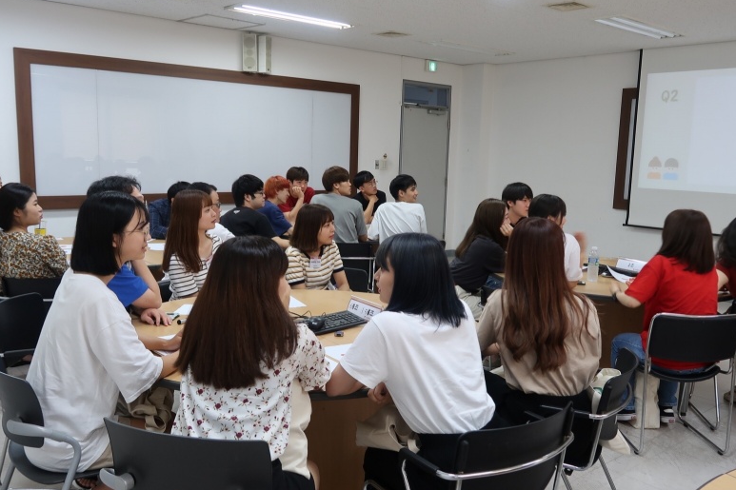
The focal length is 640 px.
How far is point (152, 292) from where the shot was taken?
112 inches

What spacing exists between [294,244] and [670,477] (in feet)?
7.68

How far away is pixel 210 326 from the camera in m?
1.75

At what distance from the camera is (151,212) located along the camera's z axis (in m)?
5.40

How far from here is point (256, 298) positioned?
1.76 m

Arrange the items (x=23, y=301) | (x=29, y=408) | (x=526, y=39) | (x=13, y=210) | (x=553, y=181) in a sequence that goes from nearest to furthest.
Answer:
(x=29, y=408)
(x=23, y=301)
(x=13, y=210)
(x=526, y=39)
(x=553, y=181)

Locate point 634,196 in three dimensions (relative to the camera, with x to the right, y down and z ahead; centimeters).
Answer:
(336, -61, 798)

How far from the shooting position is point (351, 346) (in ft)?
6.42

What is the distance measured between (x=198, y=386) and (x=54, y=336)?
0.57 metres

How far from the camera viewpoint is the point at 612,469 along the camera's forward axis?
3.19 meters

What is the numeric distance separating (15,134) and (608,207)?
6.85m

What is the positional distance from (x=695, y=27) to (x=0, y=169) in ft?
22.2

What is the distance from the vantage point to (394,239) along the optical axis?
205 cm

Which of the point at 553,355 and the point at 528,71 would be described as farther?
the point at 528,71

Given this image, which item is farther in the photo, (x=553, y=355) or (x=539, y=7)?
(x=539, y=7)

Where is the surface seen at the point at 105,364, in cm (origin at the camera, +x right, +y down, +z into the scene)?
(-83, 38, 201)

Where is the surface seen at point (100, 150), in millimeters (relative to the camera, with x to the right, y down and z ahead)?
(-2690, -945, 6490)

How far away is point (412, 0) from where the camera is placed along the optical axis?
5.60 m

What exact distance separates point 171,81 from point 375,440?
574 centimetres

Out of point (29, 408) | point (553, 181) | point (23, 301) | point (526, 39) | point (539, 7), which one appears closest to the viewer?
point (29, 408)

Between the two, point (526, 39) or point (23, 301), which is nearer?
point (23, 301)

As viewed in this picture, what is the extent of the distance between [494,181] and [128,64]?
5.41 metres

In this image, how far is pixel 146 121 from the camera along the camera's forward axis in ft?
22.1
